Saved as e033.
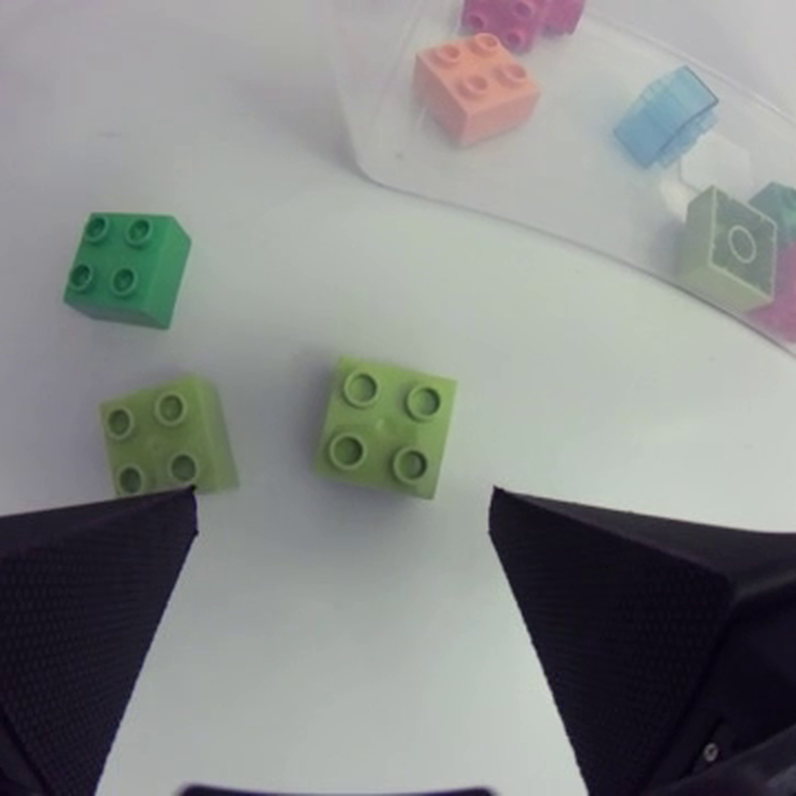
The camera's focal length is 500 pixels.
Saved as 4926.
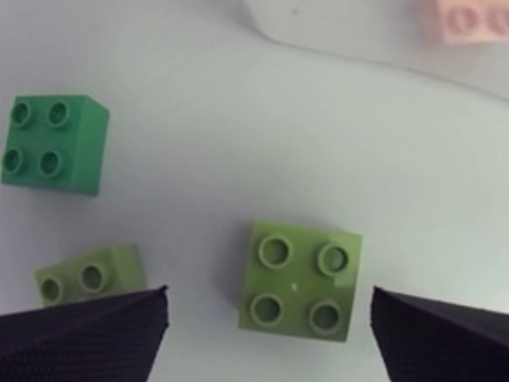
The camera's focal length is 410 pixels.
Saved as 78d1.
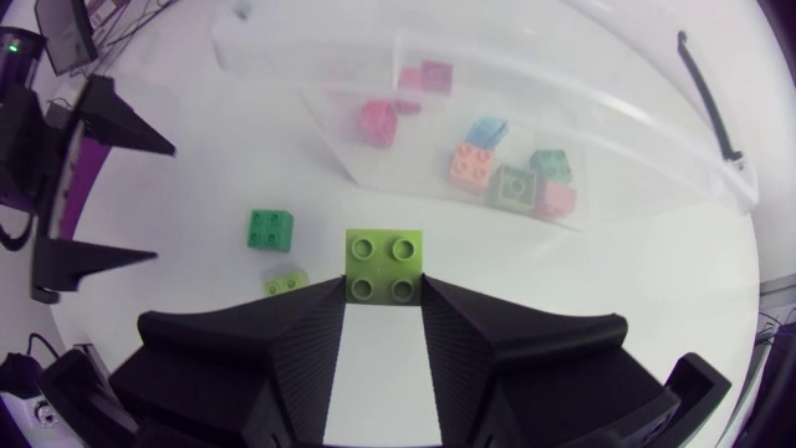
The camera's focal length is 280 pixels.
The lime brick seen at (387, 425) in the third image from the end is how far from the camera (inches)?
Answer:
about 5 inches
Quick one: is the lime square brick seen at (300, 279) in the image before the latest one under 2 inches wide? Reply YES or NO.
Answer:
YES
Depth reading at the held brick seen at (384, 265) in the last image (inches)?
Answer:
about 4 inches
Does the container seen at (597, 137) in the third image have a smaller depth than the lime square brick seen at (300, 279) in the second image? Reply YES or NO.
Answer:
YES
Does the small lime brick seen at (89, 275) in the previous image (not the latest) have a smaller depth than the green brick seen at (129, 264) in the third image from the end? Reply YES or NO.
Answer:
YES
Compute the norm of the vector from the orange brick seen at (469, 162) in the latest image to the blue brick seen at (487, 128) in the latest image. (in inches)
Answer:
about 2 inches
